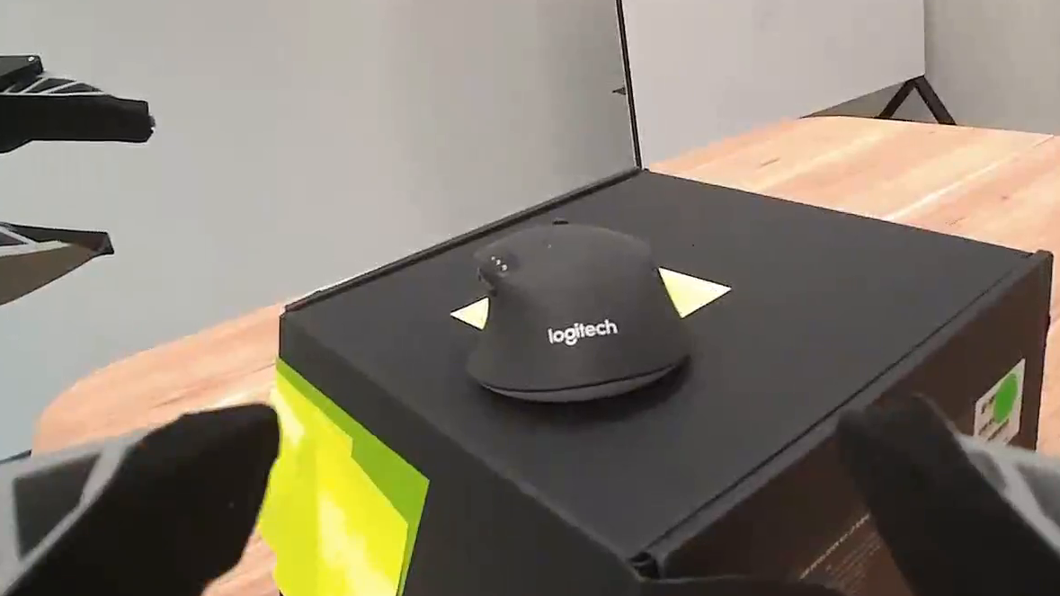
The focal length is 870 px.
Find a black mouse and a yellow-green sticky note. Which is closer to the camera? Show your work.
Black mouse: at (584, 319), depth ≈ 25.7 cm
Yellow-green sticky note: at (344, 499), depth ≈ 30.8 cm
Compare the depths: 25.7 < 30.8
Closer to the camera: black mouse
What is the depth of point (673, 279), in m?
0.339
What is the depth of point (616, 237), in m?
0.292
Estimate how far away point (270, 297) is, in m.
2.026
